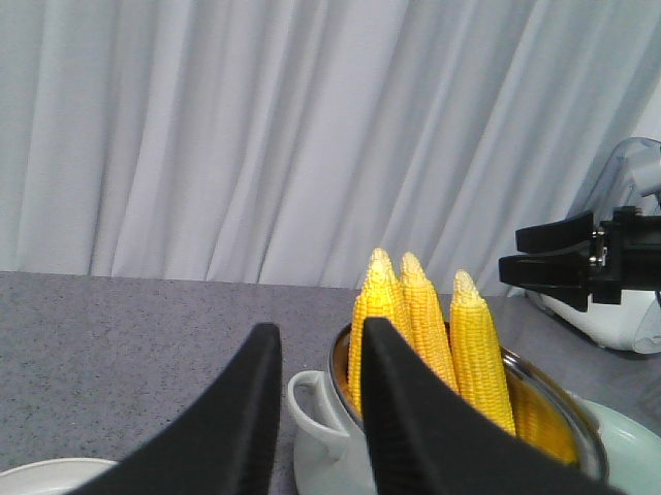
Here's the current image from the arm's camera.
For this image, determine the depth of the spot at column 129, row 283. ~716 mm
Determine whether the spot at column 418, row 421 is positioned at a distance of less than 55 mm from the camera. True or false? false
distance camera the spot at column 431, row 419 ~76 mm
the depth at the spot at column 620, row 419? ~677 mm
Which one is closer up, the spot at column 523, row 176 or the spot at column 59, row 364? the spot at column 59, row 364
